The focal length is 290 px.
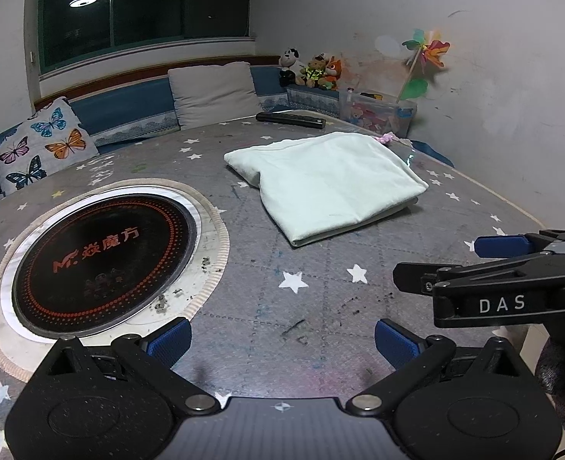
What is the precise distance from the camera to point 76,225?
0.985 feet

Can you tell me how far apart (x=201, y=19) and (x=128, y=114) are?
1.432 meters

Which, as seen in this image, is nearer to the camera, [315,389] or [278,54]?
[315,389]

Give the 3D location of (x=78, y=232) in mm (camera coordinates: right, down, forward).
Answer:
(-253, -2, 288)

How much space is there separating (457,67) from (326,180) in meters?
1.436

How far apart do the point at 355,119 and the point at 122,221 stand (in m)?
1.564

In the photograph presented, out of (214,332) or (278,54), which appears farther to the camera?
(278,54)

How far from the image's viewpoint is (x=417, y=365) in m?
0.070

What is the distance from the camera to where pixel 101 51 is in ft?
5.757

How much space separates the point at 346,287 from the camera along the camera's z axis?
234mm

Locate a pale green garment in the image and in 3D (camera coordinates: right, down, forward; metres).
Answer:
(332, 184), at (0.059, -0.053, 0.332)

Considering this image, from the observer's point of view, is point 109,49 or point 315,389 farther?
point 109,49

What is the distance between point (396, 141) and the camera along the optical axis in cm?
58.5

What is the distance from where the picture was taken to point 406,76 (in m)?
1.439

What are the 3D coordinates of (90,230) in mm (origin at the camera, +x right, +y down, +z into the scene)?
(-233, -3, 290)

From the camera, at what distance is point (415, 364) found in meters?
0.070

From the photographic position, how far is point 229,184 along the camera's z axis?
1.234 ft

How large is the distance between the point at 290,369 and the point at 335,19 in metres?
2.224

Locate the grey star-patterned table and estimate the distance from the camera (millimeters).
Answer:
(282, 304), 217 millimeters

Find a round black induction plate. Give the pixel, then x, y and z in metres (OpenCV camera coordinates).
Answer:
(105, 258), at (-0.182, 0.026, 0.252)
